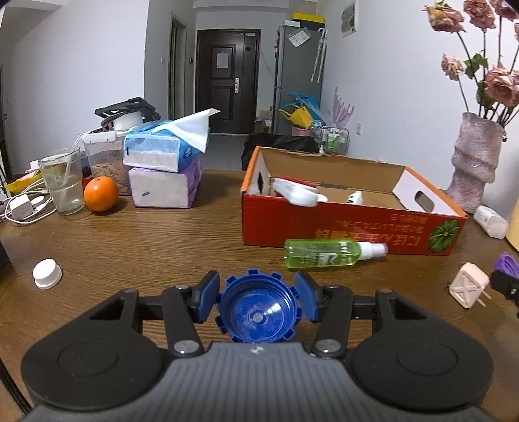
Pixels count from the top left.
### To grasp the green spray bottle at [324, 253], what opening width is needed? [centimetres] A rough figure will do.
3 cm

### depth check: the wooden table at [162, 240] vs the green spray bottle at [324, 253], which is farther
The wooden table

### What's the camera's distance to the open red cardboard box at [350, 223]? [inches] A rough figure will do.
11 in

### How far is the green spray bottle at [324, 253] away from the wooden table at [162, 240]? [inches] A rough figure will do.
8 in

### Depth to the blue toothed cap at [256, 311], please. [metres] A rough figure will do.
0.14 m

